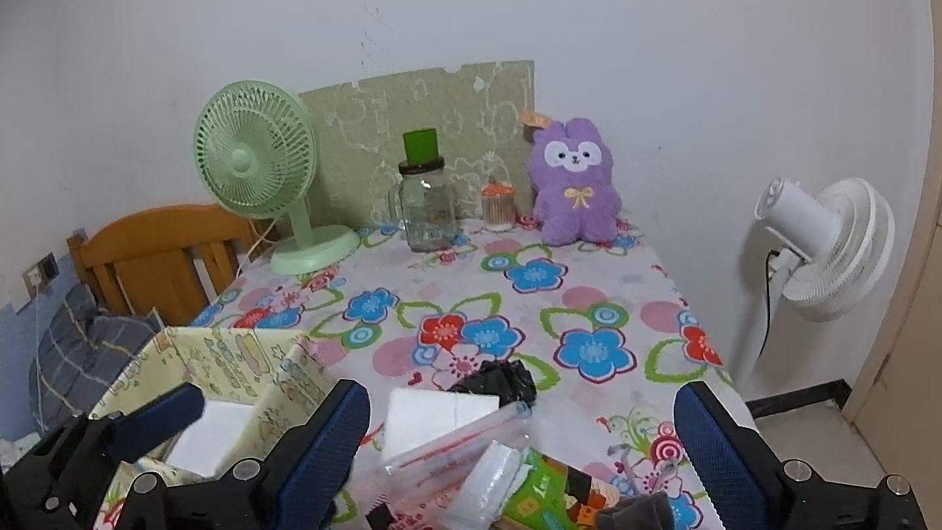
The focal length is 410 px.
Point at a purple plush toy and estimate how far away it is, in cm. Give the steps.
Position in the image: (569, 166)
Endpoints: (535, 187), (611, 177)
Span in pixels = sqrt((611 - 535)^2 + (187 - 177)^2) = 77 px
True span ≈ 12.3 cm
Depth = focal length * true span / span in pixels = 410 * 12.3 / 77 = 65.5 cm
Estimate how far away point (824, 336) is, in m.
0.942
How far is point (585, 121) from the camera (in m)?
0.661
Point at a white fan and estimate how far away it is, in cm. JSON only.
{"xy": [839, 237], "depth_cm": 55.2}
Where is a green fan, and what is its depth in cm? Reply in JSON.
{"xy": [253, 136], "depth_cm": 44.7}
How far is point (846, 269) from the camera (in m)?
0.510
